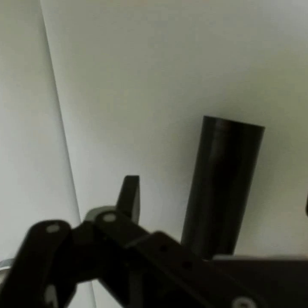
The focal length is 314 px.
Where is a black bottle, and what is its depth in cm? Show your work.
Location: (222, 188)
Opposite edges: (191, 183), (248, 195)
Size in pixels = sqrt((248 - 191)^2 + (195 - 183)^2) = 58 px
True size: about 3.9 cm
Depth = focal length * true size / size in pixels = 314 * 3.9 / 58 = 21.1 cm
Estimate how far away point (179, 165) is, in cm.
24.1
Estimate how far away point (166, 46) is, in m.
0.227
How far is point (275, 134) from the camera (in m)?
0.250
